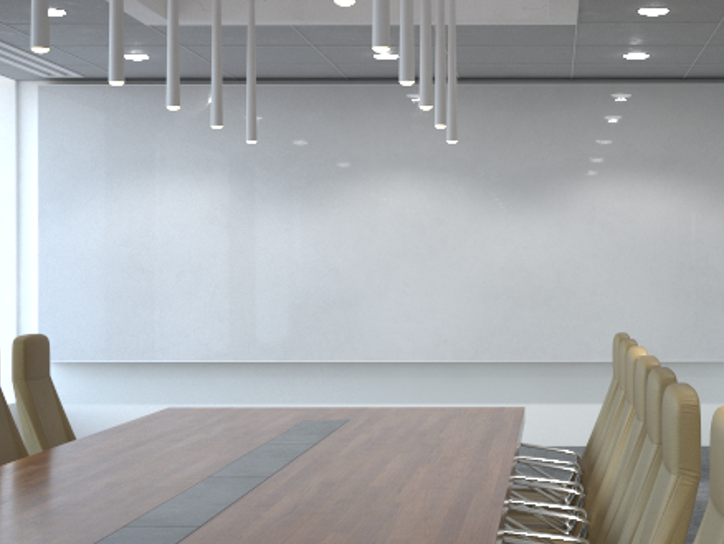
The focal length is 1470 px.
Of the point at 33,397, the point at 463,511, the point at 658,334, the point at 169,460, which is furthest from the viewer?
the point at 658,334

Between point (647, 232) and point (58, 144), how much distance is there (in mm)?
5282

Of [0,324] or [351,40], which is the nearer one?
[351,40]

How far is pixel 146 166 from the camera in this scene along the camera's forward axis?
13.4 m

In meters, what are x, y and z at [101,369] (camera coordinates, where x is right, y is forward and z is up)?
(-2.32, 13.64, -0.88)

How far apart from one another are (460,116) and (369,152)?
87 centimetres

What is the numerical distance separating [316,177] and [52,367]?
2964 mm

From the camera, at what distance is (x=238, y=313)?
522 inches

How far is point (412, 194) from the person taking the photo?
13.1m

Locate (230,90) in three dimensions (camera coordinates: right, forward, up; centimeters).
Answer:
(-115, 1327, 161)

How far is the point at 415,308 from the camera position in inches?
514

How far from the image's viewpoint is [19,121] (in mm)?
13739

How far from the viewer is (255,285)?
13248mm

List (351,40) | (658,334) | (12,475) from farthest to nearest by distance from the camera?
(658,334)
(351,40)
(12,475)

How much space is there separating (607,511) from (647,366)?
2.36ft

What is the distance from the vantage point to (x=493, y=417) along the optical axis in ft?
28.7

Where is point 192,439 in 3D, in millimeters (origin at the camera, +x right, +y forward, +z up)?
(-873, 7837, -872)

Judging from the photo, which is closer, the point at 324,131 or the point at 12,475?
the point at 12,475

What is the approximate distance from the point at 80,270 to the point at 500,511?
8.73 m

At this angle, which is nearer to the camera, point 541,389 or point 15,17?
point 15,17

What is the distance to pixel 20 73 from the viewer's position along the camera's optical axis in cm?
1325

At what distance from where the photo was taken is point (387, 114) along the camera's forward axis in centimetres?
1310

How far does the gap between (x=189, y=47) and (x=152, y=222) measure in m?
2.29
